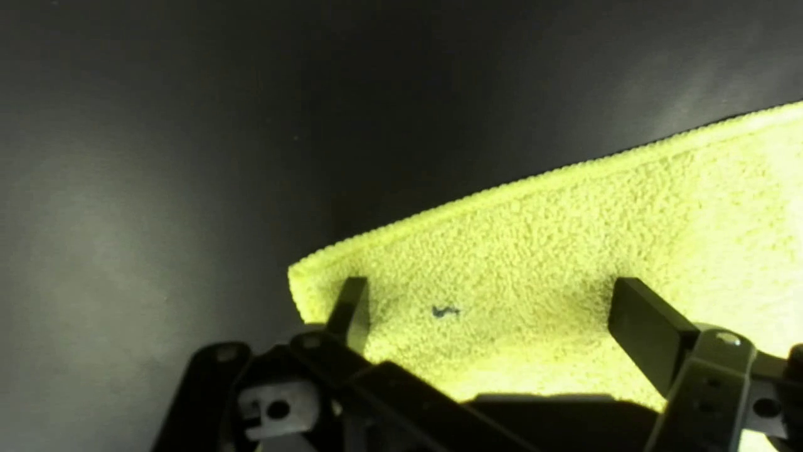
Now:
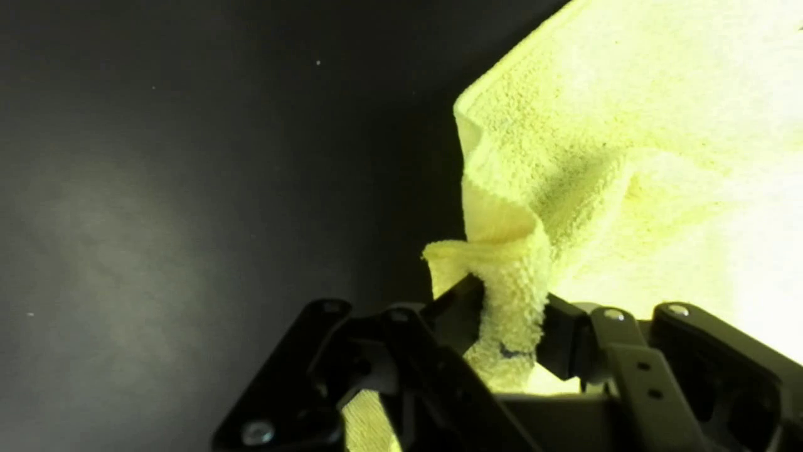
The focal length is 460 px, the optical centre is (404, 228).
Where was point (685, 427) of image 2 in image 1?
on the gripper
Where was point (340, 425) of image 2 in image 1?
on the gripper
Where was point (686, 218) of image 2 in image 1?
out of view
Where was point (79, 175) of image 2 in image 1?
[55, 399]
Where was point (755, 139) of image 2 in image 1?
out of view
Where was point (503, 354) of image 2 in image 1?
on the gripper
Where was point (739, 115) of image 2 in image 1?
out of view
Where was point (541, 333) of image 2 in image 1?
on the gripper
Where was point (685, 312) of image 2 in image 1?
moved
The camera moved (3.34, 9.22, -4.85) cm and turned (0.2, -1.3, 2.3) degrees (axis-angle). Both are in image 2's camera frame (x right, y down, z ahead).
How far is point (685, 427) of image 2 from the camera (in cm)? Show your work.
Match in image 1: it moves with the camera, so can't triangulate
Depth ≈ 7.6 cm
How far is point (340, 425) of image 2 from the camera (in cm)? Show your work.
Match in image 1: it moves with the camera, so can't triangulate
Depth ≈ 8.9 cm
